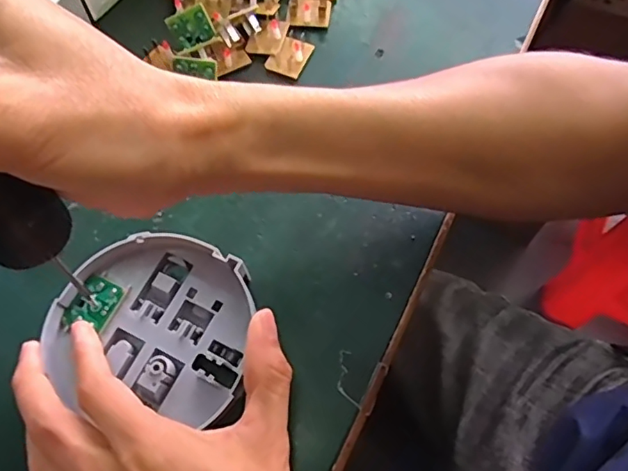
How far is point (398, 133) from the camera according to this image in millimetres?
215

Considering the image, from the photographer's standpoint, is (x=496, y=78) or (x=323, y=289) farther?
(x=323, y=289)

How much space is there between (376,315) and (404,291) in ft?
0.067

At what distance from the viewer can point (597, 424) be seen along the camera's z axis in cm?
42.5

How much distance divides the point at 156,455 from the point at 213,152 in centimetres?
12.0

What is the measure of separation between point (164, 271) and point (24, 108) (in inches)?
6.37

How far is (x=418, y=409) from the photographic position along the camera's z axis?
1.686ft

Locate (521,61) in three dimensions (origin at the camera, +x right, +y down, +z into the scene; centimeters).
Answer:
(9.1, -7.6, 23.9)

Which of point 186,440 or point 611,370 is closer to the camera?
point 186,440

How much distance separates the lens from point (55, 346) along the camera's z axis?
0.271 m

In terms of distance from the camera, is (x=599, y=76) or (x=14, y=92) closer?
(x=14, y=92)

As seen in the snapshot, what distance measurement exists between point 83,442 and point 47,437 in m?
0.016

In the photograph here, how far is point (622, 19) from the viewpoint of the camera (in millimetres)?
747

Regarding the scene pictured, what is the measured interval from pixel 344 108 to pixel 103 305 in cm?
16.4

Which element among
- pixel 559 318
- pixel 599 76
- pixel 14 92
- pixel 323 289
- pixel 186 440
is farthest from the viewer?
pixel 559 318

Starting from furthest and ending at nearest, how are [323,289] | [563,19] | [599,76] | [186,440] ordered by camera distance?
[563,19]
[323,289]
[599,76]
[186,440]

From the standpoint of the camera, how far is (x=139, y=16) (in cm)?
39.2

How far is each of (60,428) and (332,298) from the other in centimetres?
14.5

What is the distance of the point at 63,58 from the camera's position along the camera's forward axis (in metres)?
0.149

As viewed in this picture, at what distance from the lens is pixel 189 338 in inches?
10.69

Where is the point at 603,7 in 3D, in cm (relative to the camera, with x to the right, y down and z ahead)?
(39.2, -30.9, 74.2)

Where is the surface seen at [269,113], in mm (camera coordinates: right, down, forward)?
(-16, -43, 191)

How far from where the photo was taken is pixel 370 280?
0.299m
